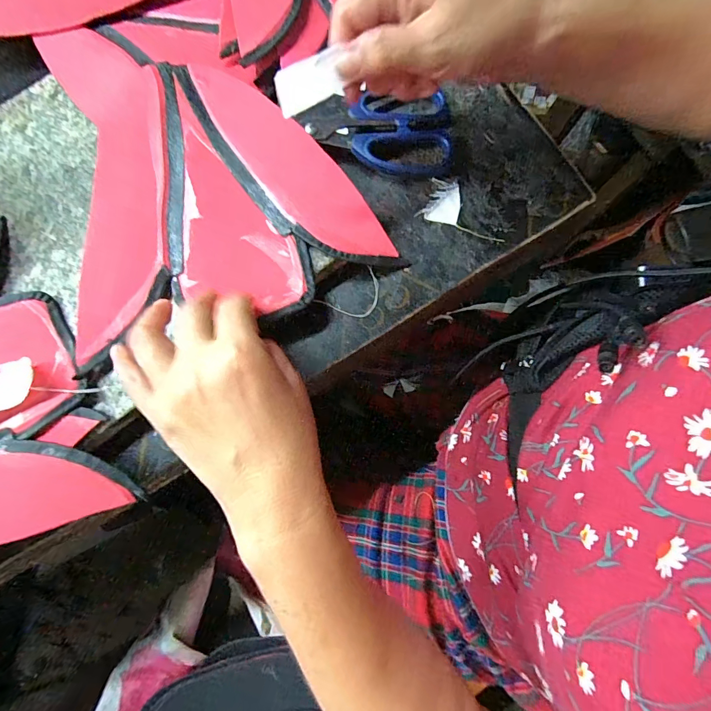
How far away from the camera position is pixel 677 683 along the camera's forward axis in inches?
5.93

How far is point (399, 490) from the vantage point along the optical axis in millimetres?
427

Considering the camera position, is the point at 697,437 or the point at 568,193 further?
the point at 568,193

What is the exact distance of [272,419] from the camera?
19.4 centimetres

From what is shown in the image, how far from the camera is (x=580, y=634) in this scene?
0.629 feet

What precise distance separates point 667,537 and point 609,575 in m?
0.033

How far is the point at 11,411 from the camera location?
0.251 m

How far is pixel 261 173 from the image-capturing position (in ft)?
0.950

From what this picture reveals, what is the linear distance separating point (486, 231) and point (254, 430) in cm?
22.9

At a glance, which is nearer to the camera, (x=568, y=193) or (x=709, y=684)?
(x=709, y=684)

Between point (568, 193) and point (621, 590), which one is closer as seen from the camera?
point (621, 590)

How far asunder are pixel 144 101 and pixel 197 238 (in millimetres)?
117

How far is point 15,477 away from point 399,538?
322 millimetres

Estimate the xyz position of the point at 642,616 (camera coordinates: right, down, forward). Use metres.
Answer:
(0.126, 0.115, 0.173)

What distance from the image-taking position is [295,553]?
0.626 ft

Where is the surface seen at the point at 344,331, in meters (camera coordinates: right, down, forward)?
(-0.008, -0.018, 0.294)

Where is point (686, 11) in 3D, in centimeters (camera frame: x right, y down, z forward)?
(19.3, -20.0, 22.9)

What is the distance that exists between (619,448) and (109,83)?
1.463 feet

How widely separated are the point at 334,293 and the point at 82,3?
0.328m

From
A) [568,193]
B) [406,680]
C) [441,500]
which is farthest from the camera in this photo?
[441,500]

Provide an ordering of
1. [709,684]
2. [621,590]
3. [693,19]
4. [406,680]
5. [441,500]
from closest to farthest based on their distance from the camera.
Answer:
1. [709,684]
2. [621,590]
3. [406,680]
4. [693,19]
5. [441,500]

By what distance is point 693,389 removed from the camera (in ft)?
0.670

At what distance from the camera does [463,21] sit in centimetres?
20.0
